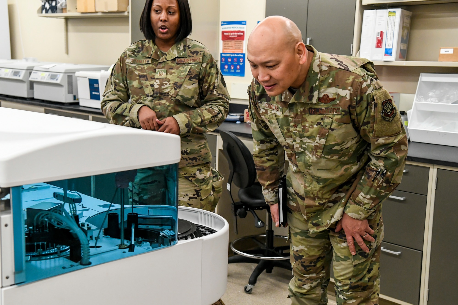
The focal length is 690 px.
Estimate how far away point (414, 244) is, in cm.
346.2
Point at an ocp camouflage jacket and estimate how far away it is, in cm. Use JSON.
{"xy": [329, 140], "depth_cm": 258.2}
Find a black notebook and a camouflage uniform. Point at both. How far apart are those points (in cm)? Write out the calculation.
Black notebook: pixel (282, 202), depth ≈ 277.8 cm
Camouflage uniform: pixel (179, 100), depth ≈ 302.5 cm
Offset across the image ≈ 61.6 cm
Depth offset = 302.5 - 277.8 = 24.7 cm
Total distance = sqrt(offset across the image^2 + depth offset^2) = sqrt(61.6^2 + 24.7^2) = 66.4 cm
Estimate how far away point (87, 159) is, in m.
2.00
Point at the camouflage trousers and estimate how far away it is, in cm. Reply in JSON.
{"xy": [199, 186], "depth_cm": 306.3}
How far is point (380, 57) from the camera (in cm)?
389.3
